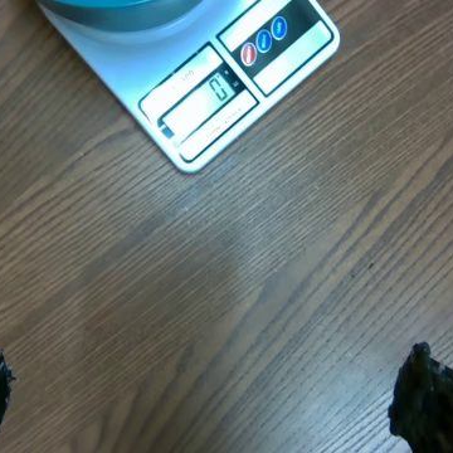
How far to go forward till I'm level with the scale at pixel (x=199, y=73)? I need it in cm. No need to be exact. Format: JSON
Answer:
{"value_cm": 23}
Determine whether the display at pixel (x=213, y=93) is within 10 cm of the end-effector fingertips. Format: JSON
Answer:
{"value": false}
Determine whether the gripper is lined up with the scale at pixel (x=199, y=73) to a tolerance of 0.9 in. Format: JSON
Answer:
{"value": false}
